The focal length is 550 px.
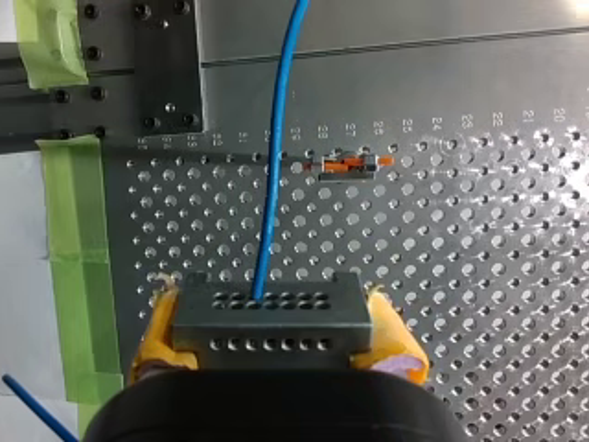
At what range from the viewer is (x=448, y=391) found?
16.46 inches

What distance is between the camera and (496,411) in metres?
0.416

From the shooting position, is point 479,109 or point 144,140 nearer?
point 479,109

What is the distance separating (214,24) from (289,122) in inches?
3.56

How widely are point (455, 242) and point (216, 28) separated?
0.234m

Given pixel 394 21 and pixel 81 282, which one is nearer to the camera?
pixel 394 21

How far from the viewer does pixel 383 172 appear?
16.04 inches

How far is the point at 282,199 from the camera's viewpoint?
0.416 meters

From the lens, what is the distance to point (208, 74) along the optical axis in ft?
1.358

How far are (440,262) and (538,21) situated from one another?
0.175 metres

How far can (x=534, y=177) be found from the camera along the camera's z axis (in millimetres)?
398

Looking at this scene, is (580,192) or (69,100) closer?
(580,192)

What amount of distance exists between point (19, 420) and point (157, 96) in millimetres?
300

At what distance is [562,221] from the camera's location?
0.399 metres

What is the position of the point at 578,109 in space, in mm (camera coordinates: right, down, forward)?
(192, -75, 391)

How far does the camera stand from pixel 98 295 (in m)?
0.439

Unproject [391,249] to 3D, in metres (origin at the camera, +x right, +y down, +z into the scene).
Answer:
(0.071, 0.021, 0.412)

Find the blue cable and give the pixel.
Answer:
(275, 185)
